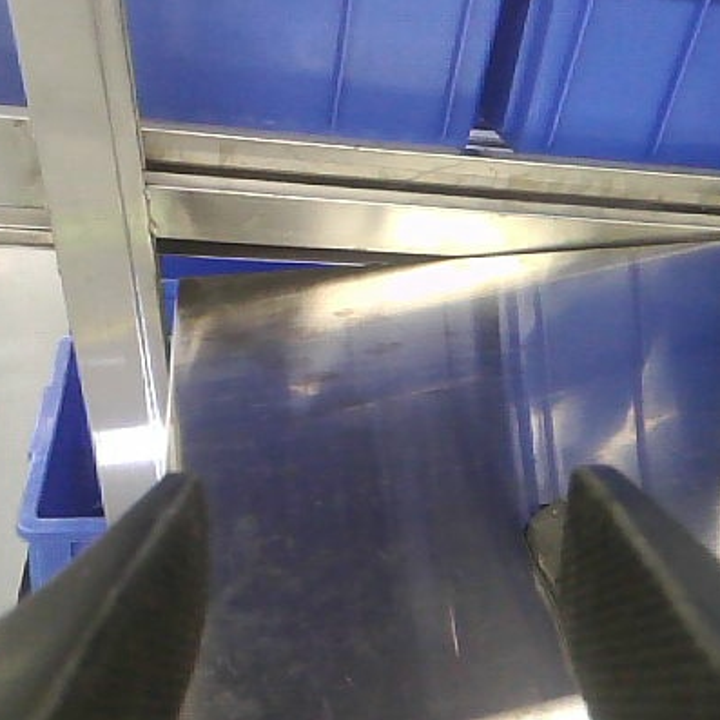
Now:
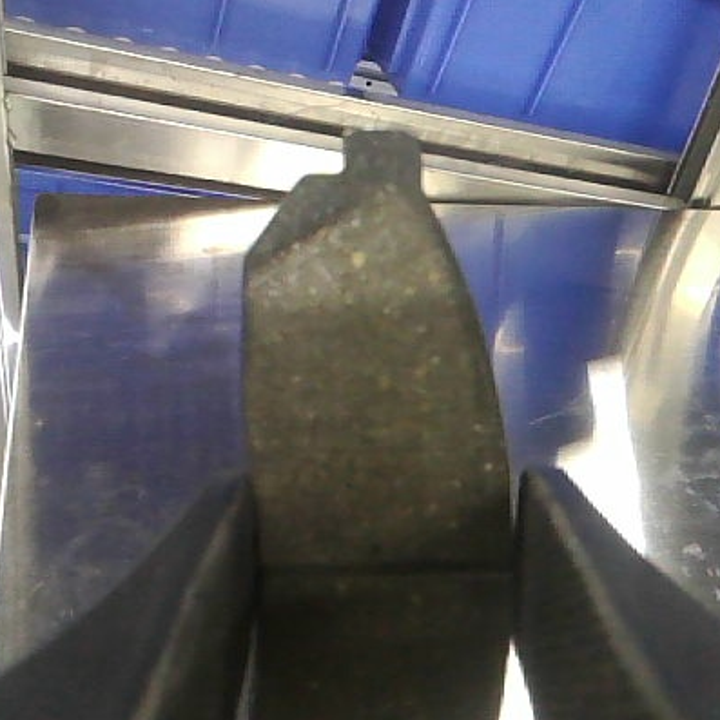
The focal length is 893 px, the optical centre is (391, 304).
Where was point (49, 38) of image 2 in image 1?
[182, 133]
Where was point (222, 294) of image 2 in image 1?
[355, 352]
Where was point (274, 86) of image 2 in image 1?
[392, 154]
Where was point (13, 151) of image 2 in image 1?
[156, 239]
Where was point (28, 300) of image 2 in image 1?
[174, 374]
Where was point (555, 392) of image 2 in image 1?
[714, 422]
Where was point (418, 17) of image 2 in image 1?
[527, 74]
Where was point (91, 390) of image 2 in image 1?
[237, 448]
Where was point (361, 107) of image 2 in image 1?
[479, 166]
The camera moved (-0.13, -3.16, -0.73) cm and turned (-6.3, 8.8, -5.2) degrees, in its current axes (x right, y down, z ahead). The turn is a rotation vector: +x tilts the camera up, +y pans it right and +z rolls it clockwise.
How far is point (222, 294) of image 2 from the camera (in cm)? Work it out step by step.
Match in image 1: (355, 352)
Lens distortion: small
Without the rotation = (355, 352) rotated by (6.3, -8.8, 5.2) degrees = (216, 244)
Parallax in y = 244 - 294 = -50 px
Pixels from centre = 244 - 304 = -60 px
Depth = (focal length × move down - pixels from centre × move ahead) / parallax = (893 × (-3.16) - (-60) × (-0.73)) / (-50) = (-2821.88 - 43.8) / (-50) = -2865.68 / (-50) = 57.3 cm
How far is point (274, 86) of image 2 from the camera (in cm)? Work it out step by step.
Match in image 1: (392, 154)
Lens distortion: small
Without the rotation = (392, 154) rotated by (6.3, -8.8, 5.2) degrees = (271, 43)
Parallax in y = 43 - 86 = -43 px
Pixels from centre = 43 - 304 = -261 px
Depth = (focal length × move down - pixels from centre × move ahead) / parallax = (893 × (-3.16) - (-261) × (-0.73)) / (-43) = (-2821.88 - 190.53) / (-43) = -3012.41 / (-43) = 70.1 cm
